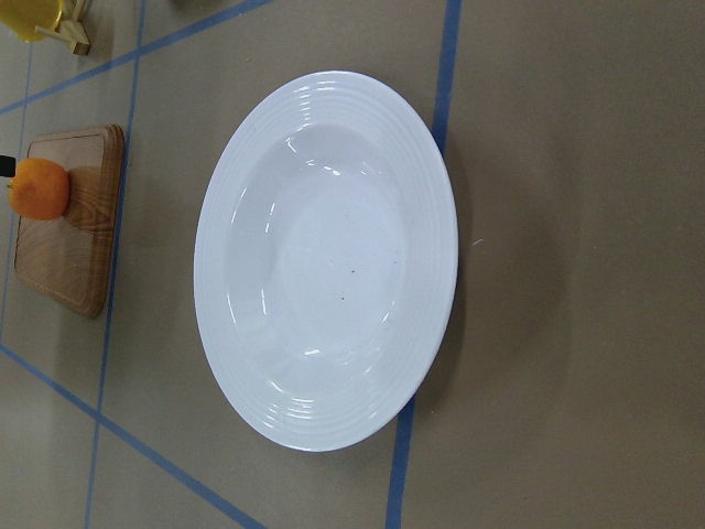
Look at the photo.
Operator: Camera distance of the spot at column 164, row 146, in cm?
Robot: 50.1
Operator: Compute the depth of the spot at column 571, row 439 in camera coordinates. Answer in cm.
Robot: 22.8
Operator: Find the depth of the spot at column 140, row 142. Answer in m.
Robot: 0.536
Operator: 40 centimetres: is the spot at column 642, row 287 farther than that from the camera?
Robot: no
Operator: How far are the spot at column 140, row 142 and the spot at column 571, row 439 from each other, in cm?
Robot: 49.1
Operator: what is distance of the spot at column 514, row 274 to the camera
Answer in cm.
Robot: 25.1
